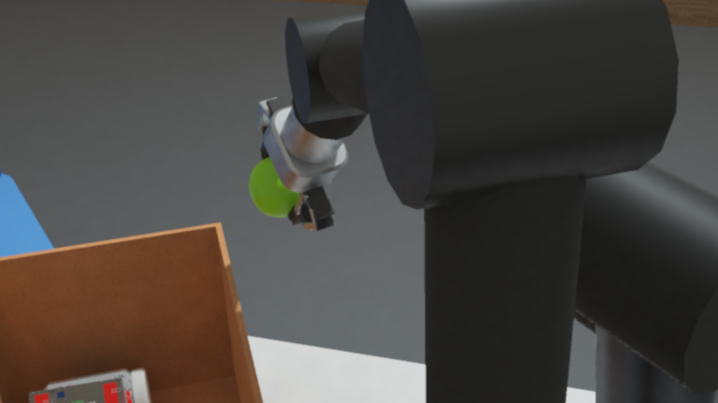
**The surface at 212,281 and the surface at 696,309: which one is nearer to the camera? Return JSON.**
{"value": "surface at 696,309"}

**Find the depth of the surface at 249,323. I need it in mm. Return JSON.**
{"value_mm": 2212}

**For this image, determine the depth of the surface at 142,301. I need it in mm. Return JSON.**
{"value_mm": 991}

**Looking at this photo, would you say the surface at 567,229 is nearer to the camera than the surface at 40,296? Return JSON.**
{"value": true}

